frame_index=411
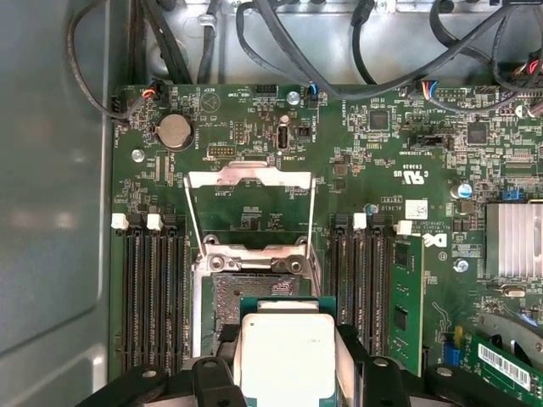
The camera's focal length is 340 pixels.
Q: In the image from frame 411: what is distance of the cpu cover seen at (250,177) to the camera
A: Looks like 20 cm.
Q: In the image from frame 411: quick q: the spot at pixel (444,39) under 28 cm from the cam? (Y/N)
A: Y
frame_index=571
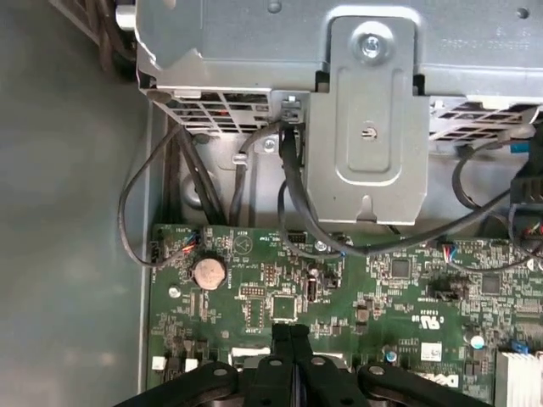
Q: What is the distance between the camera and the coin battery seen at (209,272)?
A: 21 cm, roughly.
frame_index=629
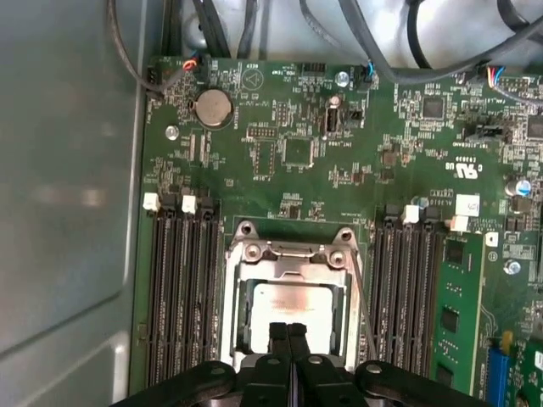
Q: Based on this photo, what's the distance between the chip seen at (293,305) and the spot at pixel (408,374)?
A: ~8 cm
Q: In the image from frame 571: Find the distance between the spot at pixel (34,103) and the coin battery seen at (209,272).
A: About 13 cm.
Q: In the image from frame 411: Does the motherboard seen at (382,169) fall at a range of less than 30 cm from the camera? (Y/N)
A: Y
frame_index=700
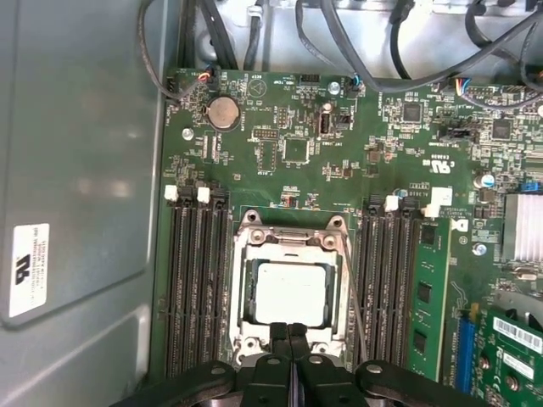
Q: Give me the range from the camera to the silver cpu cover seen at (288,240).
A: Close to 21 cm.
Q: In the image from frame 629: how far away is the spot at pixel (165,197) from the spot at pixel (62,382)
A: I get 9 cm.
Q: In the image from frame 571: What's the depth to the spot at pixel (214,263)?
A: Its depth is about 21 cm.
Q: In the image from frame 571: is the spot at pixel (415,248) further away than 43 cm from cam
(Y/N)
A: N
